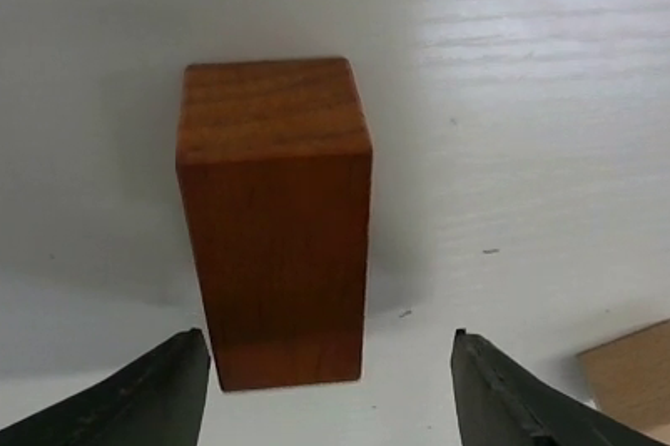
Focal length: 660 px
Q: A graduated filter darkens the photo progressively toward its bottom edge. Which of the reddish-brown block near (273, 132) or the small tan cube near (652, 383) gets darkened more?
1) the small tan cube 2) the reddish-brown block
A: 1
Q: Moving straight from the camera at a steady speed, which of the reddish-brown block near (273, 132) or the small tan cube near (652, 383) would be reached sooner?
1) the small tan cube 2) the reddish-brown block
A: 2
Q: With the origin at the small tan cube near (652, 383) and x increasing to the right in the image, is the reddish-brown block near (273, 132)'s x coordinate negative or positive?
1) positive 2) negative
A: 2
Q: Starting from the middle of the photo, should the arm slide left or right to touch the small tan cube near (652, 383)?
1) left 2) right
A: 2
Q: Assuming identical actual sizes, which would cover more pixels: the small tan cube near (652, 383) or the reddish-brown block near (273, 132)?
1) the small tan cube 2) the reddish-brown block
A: 2
